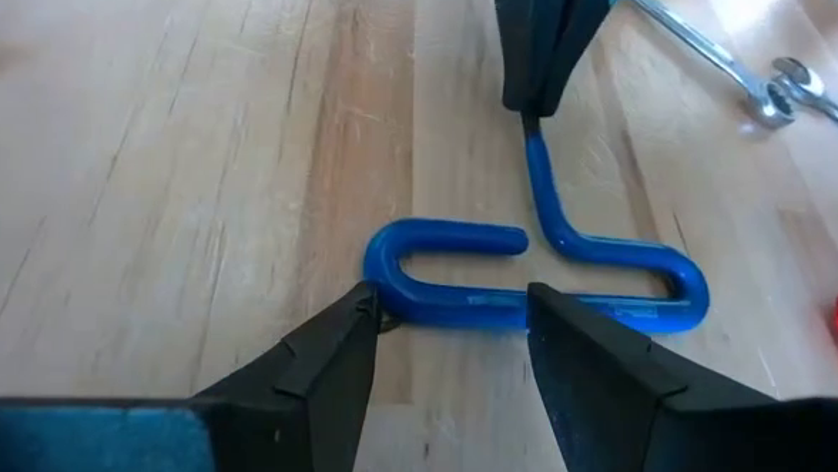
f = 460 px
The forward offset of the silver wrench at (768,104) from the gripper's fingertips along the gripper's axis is 0.12 metres.
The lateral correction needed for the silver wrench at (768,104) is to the right.
